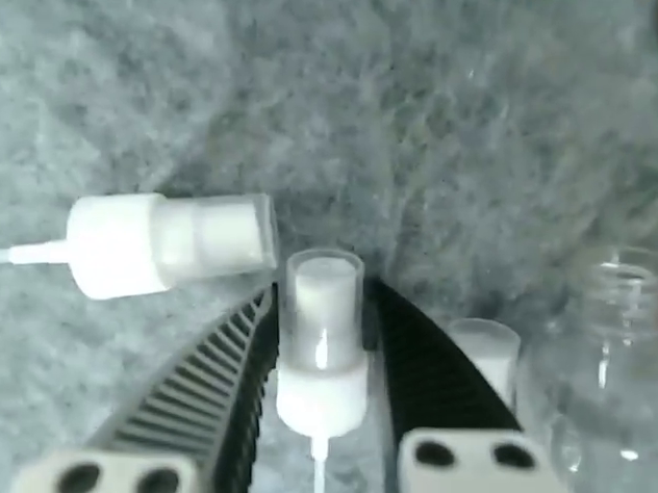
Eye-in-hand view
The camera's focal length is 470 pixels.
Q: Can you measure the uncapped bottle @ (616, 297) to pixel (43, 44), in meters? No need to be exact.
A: 0.15 meters
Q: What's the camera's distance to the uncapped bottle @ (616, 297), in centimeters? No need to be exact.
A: 12 centimeters
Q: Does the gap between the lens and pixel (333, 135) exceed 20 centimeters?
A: Nope
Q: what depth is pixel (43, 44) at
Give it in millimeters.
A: 101 millimeters
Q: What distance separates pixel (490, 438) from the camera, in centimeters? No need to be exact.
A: 8 centimeters
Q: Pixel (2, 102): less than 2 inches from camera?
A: Nope
